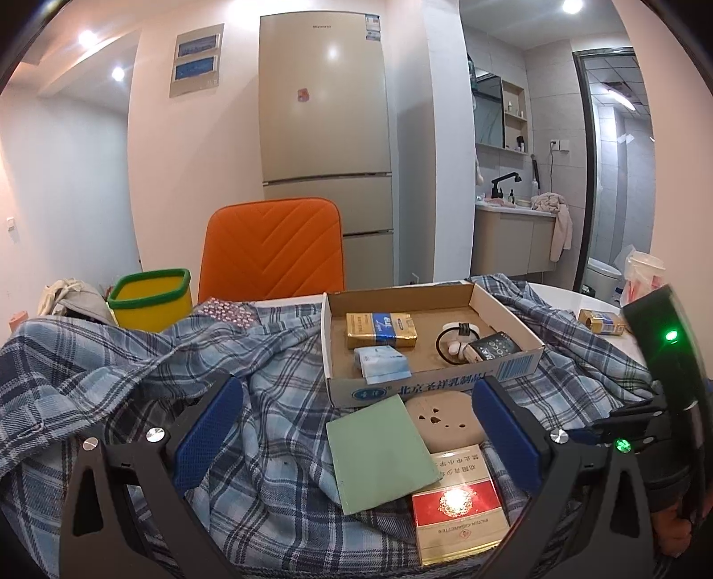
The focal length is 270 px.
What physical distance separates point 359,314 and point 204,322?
0.223 m

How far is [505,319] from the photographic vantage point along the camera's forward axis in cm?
33.1

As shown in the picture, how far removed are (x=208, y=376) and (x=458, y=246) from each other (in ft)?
4.382

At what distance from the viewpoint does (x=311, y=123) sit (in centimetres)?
89.4

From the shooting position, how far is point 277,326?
0.390 metres

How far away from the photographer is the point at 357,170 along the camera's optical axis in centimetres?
100.9

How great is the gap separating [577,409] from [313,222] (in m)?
0.528

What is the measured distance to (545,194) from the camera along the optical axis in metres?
1.453

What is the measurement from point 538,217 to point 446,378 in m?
1.645

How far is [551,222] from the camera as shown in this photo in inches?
55.38

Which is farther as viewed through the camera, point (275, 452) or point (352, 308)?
point (352, 308)

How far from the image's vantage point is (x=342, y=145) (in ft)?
3.143

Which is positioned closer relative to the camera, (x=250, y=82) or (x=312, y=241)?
(x=312, y=241)

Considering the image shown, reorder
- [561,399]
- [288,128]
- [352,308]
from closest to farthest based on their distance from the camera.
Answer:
[561,399] → [352,308] → [288,128]

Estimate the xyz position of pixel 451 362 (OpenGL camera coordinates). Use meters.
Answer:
(0.112, -0.075, -0.297)

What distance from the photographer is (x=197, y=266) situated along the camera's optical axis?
1.468 metres

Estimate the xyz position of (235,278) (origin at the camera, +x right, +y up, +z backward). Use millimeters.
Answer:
(-273, 43, -583)

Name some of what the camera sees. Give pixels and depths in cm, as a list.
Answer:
- fridge (325, 134): 92.5 cm
- red cigarette box (459, 503): 12.5 cm
- tan round disc (446, 419): 20.6 cm
- orange chair (272, 250): 55.7 cm
